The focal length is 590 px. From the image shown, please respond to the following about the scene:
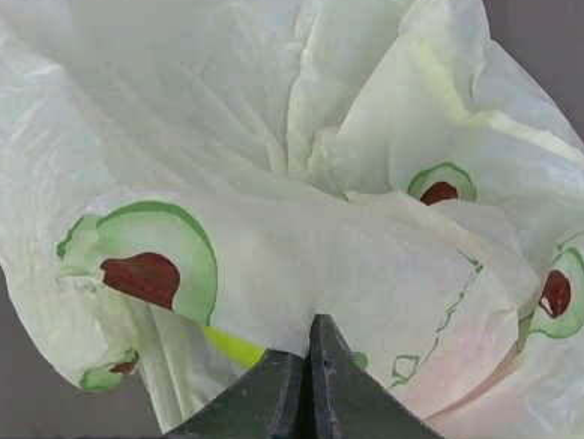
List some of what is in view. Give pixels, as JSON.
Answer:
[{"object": "bag", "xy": [295, 107]}]

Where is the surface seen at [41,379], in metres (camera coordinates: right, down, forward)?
(-0.140, 0.090, 0.331)

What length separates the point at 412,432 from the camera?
77mm

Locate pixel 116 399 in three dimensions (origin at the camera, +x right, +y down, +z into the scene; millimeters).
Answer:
(-97, 100, 327)

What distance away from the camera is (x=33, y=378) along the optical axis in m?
0.331

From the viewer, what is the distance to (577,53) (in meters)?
0.328

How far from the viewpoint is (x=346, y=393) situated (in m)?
0.092

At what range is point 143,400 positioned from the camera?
325 millimetres

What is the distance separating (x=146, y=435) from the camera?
0.324 metres

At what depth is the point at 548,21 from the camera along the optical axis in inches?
13.03

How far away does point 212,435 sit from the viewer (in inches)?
2.99
